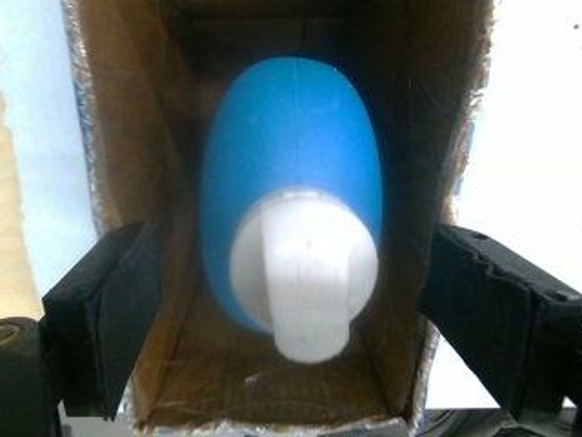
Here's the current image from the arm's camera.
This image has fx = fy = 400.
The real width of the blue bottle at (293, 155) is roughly 2.0 inches.
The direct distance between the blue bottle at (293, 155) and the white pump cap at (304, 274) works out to 1.4 inches.
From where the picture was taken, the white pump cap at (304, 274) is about 3.1 inches away.
